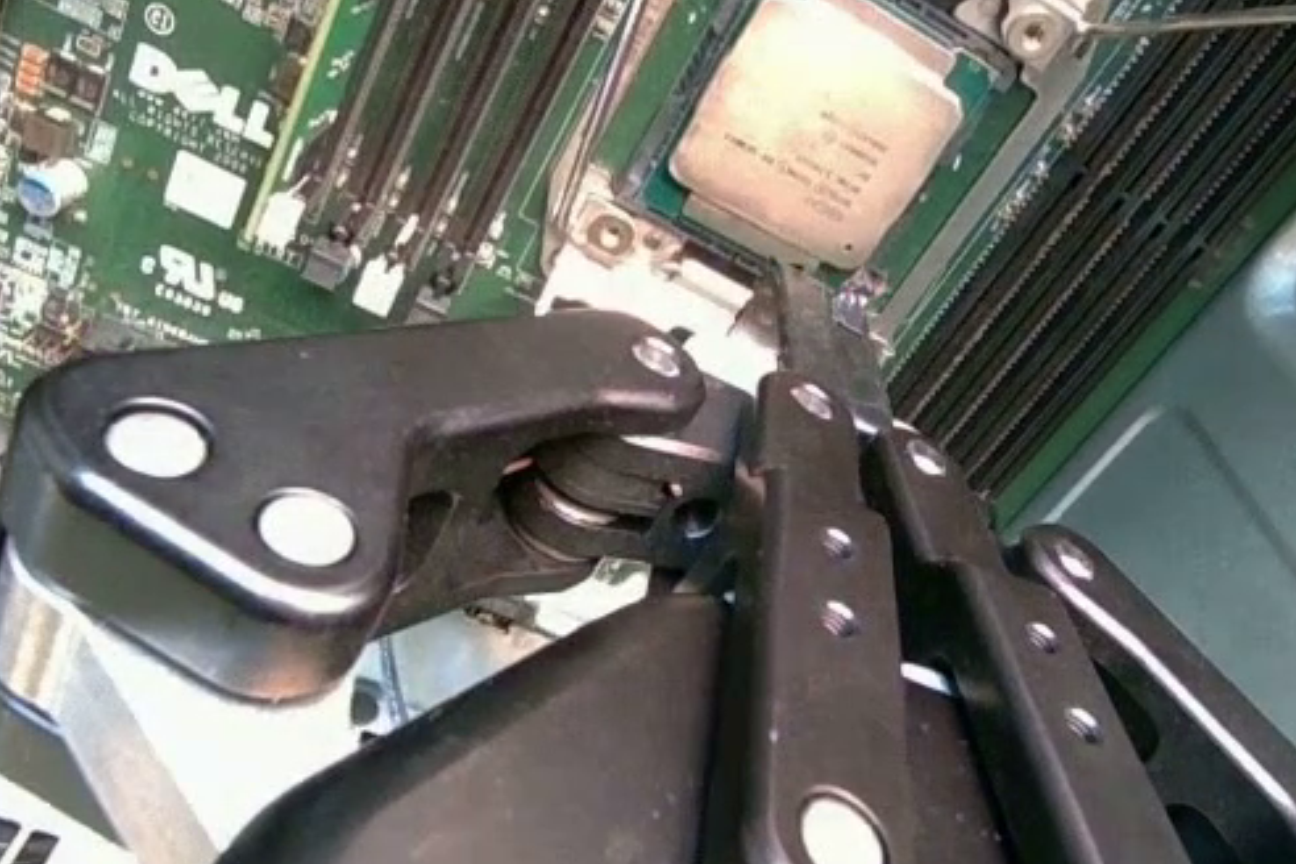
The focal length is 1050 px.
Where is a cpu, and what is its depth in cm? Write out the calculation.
Location: (810, 140)
Edges: (717, 69), (916, 193)
Size in the image = √((916 − 717)² + (193 − 69)²) = 234 px
True size ≈ 4.3 cm
Distance = focal length × true size / size in the image = 1050 × 4.3 / 234 = 19.3 cm
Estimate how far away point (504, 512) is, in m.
0.109
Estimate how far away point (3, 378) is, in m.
0.220
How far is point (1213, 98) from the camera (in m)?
0.190
